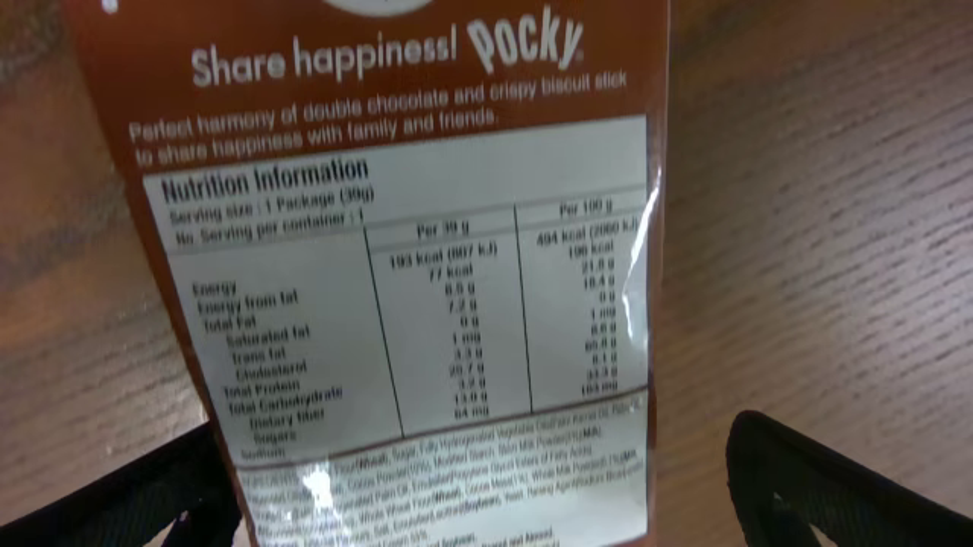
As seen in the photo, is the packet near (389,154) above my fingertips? yes
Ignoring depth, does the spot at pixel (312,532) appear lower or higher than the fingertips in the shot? lower
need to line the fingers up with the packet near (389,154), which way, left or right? left
